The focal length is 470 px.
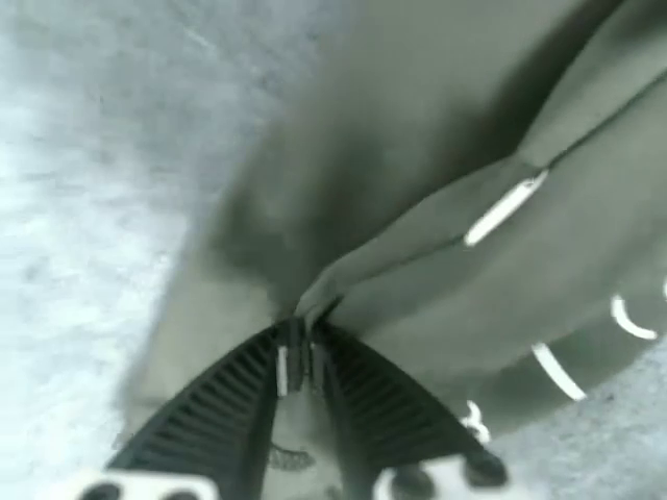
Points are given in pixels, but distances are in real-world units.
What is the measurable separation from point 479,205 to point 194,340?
93mm

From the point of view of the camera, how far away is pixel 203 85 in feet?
0.372

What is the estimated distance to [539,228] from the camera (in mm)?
120

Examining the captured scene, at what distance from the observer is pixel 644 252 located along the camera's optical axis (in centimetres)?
12.1

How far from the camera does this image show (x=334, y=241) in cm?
12.8

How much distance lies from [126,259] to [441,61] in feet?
0.326

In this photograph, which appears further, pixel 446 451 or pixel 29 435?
pixel 29 435

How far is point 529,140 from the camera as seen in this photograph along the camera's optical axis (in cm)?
11.1

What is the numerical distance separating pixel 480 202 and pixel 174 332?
0.325ft

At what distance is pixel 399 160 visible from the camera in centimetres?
11.7

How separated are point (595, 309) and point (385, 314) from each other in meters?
0.058

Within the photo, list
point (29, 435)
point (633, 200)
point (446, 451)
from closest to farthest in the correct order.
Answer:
point (446, 451) < point (633, 200) < point (29, 435)

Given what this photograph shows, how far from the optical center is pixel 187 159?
12.3 centimetres

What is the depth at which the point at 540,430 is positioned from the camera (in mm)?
171

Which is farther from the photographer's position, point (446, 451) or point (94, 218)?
point (94, 218)

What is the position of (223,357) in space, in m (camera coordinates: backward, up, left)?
(-0.112, -0.027, 0.024)

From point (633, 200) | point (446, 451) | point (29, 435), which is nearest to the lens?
point (446, 451)

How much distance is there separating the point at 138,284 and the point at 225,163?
0.157 ft

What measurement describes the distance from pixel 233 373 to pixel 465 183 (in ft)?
0.236

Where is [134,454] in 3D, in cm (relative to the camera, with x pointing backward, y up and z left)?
(-8.3, -3.7, 3.3)

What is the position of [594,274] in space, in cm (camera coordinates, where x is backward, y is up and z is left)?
(-12.5, -0.8, -7.1)

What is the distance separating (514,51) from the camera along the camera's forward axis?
0.342 ft
